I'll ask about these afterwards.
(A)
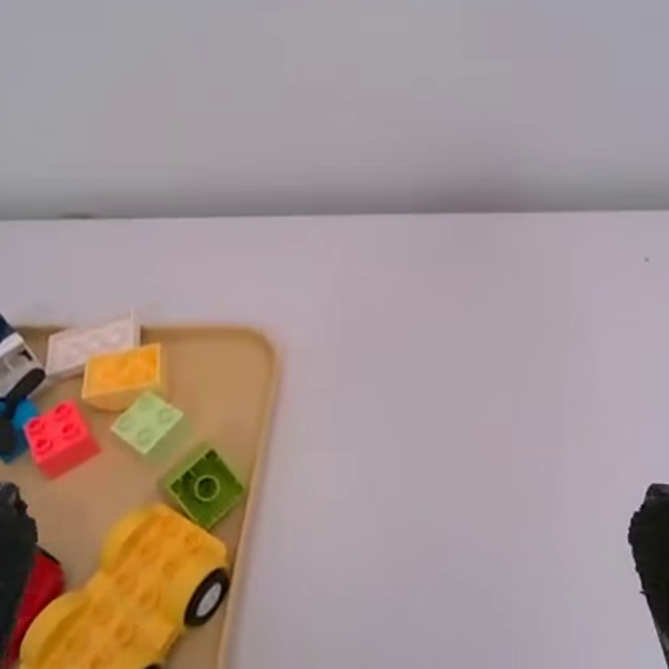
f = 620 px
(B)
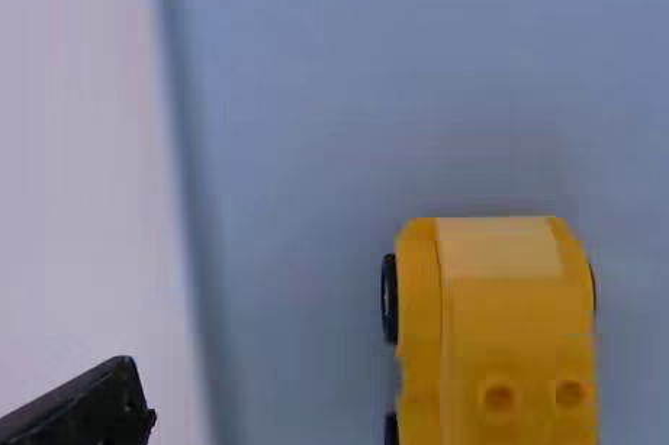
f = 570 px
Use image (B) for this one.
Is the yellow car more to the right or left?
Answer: Right
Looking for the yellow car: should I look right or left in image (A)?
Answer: Left
